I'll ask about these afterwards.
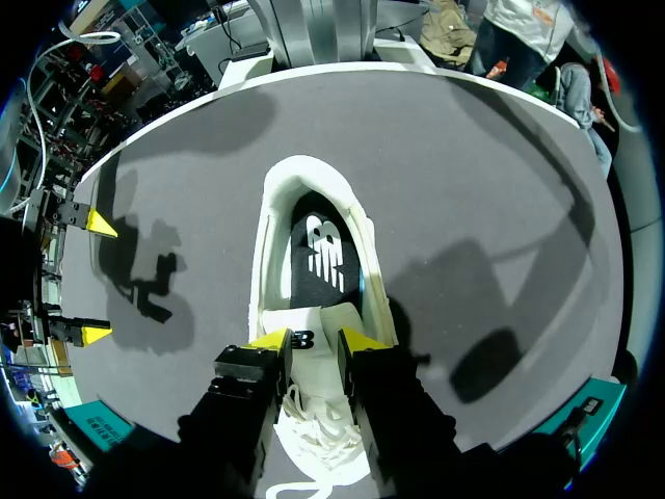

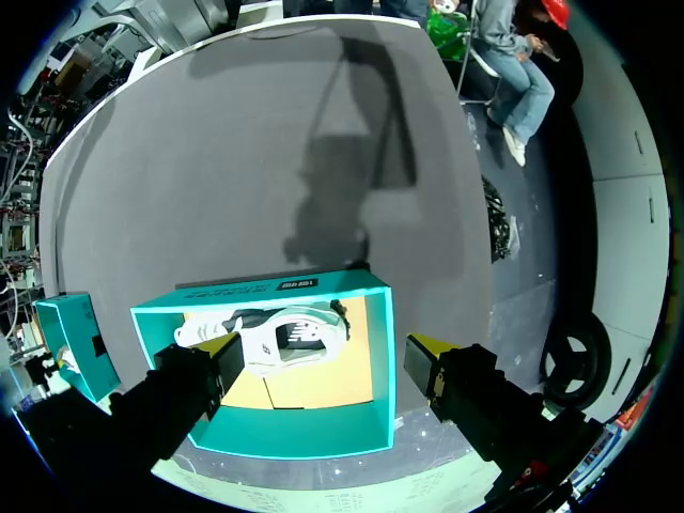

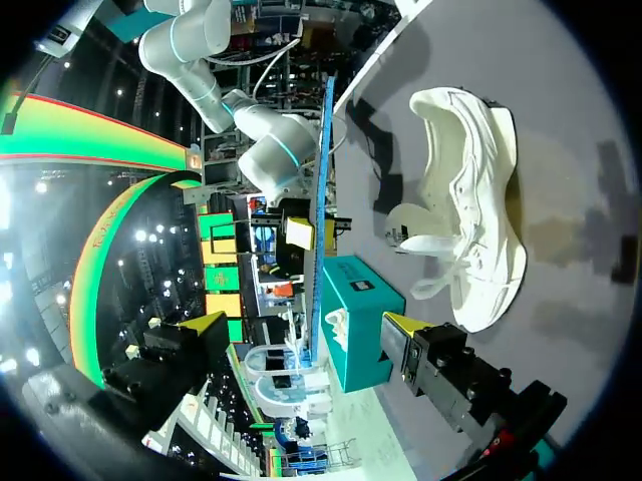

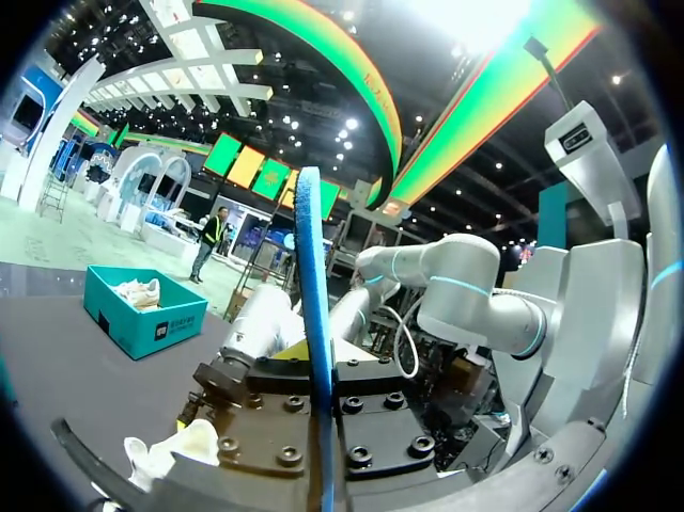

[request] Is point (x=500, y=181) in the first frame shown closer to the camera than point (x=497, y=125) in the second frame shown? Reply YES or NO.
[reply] YES
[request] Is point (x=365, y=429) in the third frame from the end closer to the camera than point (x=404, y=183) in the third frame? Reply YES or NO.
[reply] YES
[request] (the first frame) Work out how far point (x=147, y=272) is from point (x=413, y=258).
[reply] 34.3 cm
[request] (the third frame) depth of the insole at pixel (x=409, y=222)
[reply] 19.4 cm
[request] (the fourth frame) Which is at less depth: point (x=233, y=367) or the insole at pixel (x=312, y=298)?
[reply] The insole at pixel (x=312, y=298)
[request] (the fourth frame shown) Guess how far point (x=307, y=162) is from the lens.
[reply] 668.9 cm
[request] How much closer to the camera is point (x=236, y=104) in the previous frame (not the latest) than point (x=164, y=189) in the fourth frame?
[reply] 394.9 cm
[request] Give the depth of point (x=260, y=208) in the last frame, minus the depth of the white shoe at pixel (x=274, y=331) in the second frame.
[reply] 640.2 cm
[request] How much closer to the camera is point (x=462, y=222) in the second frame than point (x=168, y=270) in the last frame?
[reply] 310.4 cm
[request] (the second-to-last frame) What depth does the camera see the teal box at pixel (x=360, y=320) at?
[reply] 43.0 cm
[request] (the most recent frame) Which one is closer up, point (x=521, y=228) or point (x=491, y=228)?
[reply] Point (x=521, y=228)
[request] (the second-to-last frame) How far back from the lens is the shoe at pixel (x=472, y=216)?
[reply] 14.7 cm
